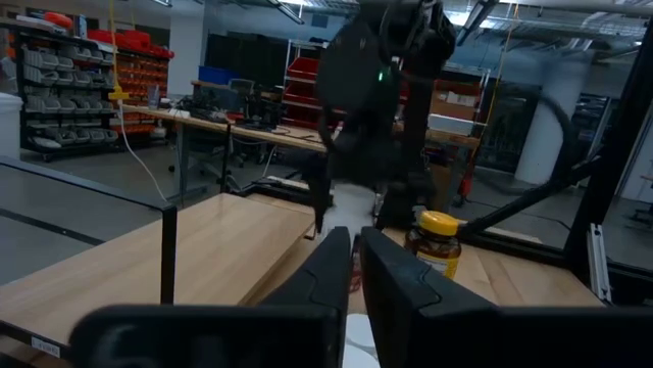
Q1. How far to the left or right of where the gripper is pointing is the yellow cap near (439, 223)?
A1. right by 12.5 cm

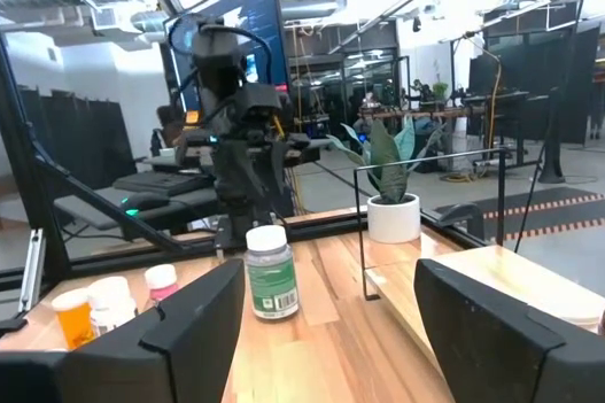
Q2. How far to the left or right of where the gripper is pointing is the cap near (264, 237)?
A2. left by 5.5 cm

